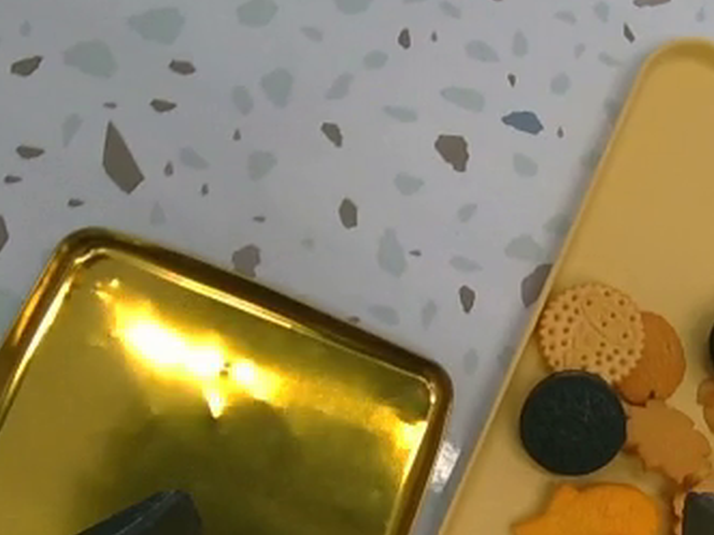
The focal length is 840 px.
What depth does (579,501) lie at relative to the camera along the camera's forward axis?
34.2 centimetres

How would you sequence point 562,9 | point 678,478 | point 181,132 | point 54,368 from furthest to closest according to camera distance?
1. point 562,9
2. point 181,132
3. point 54,368
4. point 678,478

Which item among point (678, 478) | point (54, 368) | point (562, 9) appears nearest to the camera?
point (678, 478)

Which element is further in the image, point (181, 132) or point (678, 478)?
point (181, 132)

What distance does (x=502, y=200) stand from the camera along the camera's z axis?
39.5cm

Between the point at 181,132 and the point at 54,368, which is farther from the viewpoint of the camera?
the point at 181,132

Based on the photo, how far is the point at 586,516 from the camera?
13.37 inches

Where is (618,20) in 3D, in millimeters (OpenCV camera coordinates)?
(133, -125, 426)

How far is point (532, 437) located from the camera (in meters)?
0.347

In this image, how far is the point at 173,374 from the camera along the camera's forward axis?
0.362 metres

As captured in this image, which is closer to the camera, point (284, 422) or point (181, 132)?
point (284, 422)

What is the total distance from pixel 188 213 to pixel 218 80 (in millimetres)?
64

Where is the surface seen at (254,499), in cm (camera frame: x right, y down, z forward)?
(-4.2, 9.7, 35.0)

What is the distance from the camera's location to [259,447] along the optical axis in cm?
35.5

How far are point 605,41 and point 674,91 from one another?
0.043 m

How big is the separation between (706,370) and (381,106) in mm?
197

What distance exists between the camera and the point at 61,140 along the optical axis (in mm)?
387

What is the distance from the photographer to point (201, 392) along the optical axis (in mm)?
361

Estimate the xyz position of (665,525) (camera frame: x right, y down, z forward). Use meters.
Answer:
(0.135, 0.113, 0.345)

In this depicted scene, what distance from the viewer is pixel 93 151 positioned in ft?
1.269

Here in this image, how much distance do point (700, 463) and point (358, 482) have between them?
0.150 meters

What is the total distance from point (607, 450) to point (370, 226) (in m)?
0.145

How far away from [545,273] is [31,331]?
221mm
